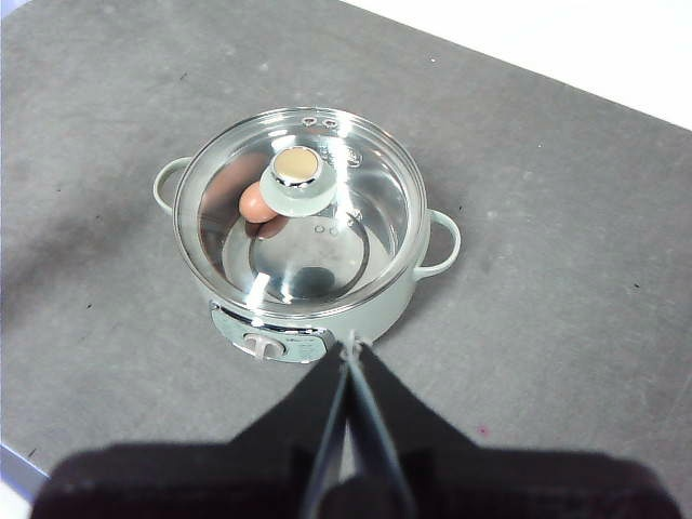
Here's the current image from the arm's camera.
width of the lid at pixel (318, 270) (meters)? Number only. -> 0.232
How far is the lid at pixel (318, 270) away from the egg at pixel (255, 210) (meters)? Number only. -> 0.098
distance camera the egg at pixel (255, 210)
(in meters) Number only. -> 0.524
